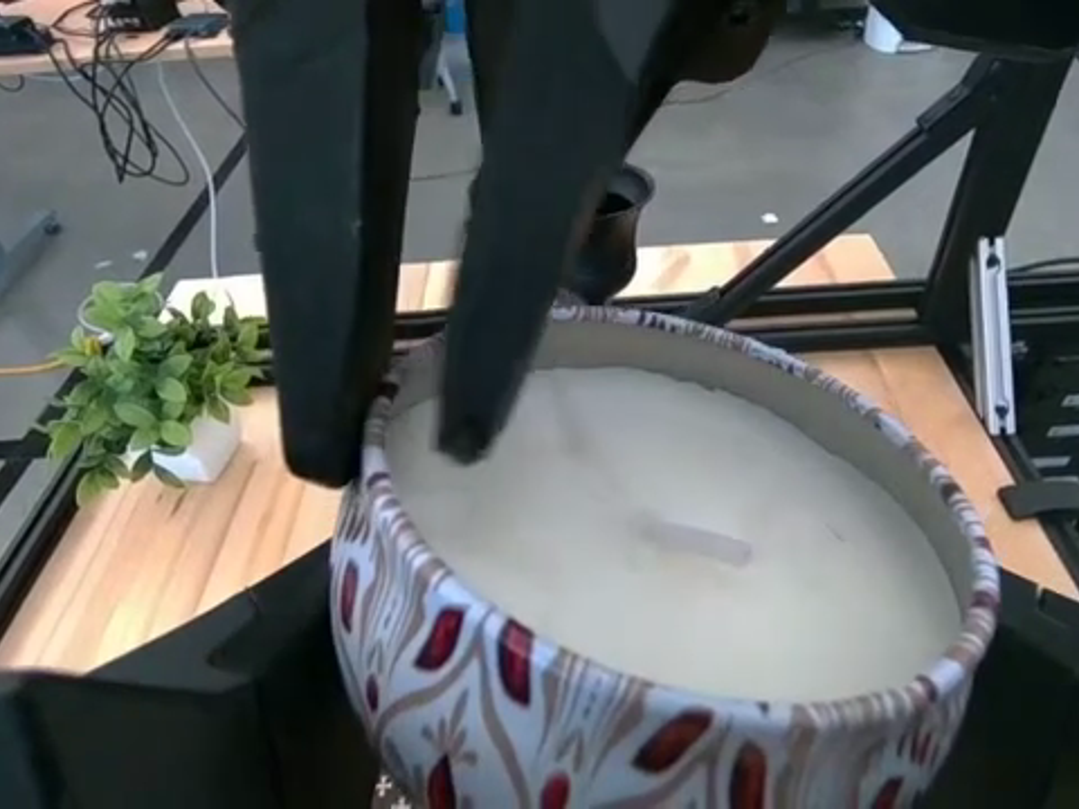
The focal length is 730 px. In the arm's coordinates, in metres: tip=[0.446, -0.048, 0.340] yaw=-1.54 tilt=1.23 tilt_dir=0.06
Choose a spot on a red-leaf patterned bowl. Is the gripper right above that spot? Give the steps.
Red-leaf patterned bowl: pixel (666, 540)
Where the gripper would land: (626, 538)
Gap right in the picture ≈ 0.005 m
Gap up in the picture ≈ -0.016 m
Picture right, in the arm's axes = (cos(yaw), sin(yaw)) = (cos(-1.54), sin(-1.54)) = (0.031, -1.000)
Picture up, in the arm's axes = (-sin(yaw), cos(yaw)) = (1.000, 0.031)
Move = gap right × picture right + gap up × picture up = 0.005 × (0.031, -1.000) + (-0.016) × (1.000, 0.031) = (-0.016, -0.005) m
New position = tip + move = (0.446, -0.048) + (-0.016, -0.005) = (0.430, -0.053) m
Distance to move = √((-0.016)² + (-0.005)²) = 0.017 m
Lined up (within 0.02 m)? 0.017 < 0.02, so yes
